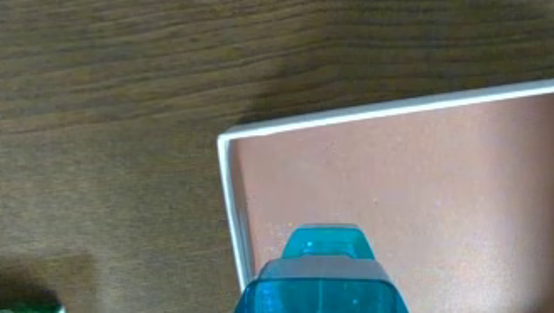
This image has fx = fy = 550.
Q: Measure how far the surface at <281, 51> and the surface at <499, 173> are from each other.
A: 121 mm
Q: What's the camera depth reading for the surface at <269, 153>?
A: 262 mm
Q: For this image, is the surface at <14, 73> less than 400 mm away from the camera? Return a boolean.
A: True
Q: Estimate depth: the surface at <281, 51>.
A: 259 mm
Q: Tell me the distance from the camera to the surface at <499, 173>.
A: 264 mm
